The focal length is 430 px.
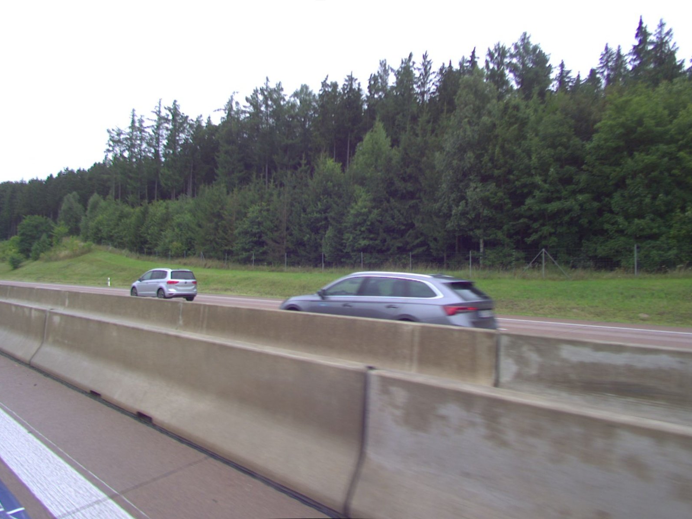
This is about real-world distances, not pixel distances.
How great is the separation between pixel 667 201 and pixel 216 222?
48937mm

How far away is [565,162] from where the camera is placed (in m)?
32.5

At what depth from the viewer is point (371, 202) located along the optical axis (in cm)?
4161

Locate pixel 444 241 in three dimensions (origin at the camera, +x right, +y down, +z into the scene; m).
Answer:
(8.07, -1.41, 35.87)

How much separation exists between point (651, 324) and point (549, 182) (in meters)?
28.5

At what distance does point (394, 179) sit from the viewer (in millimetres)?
40353

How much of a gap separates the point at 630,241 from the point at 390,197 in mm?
19911

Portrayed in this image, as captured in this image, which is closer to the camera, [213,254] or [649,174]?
[649,174]

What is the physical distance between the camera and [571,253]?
108 ft

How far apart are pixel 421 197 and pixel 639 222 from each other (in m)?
17.4

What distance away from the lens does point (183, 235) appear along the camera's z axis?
64647mm

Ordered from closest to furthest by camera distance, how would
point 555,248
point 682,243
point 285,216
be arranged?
1. point 682,243
2. point 555,248
3. point 285,216

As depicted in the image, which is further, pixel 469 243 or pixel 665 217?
pixel 469 243

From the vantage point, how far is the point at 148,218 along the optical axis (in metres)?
76.5

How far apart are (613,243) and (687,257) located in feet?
12.4

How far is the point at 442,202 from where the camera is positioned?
138 ft

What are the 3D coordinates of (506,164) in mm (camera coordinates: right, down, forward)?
(11754, -6786, 32414)

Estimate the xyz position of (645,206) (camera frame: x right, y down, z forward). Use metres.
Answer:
(18.19, -3.13, 27.33)

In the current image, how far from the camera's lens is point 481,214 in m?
36.3

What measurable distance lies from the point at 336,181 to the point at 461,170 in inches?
619

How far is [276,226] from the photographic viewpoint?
173 feet

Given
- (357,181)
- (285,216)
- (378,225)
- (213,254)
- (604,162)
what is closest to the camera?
(604,162)
